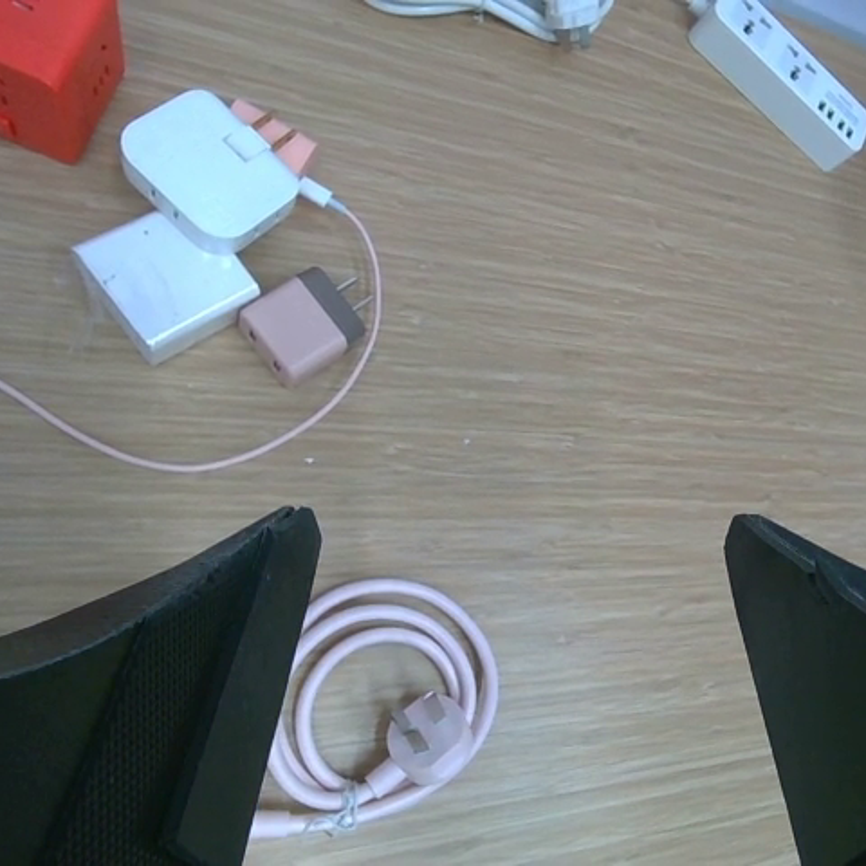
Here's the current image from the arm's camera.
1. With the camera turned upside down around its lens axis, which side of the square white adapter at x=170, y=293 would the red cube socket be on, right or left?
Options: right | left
right
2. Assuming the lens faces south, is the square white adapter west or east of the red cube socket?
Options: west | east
west
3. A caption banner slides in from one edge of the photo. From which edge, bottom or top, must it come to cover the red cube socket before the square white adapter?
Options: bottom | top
top
